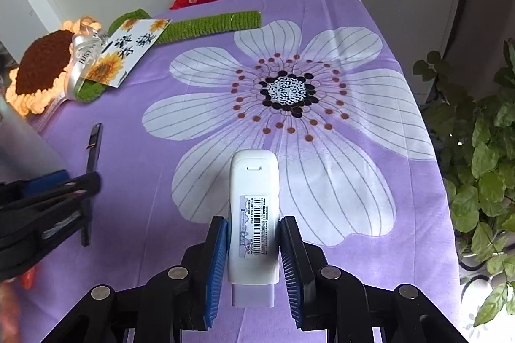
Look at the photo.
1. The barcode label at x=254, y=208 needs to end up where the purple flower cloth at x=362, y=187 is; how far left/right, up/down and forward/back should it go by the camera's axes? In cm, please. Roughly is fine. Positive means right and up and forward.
7, 0, 4
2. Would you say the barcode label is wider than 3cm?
no
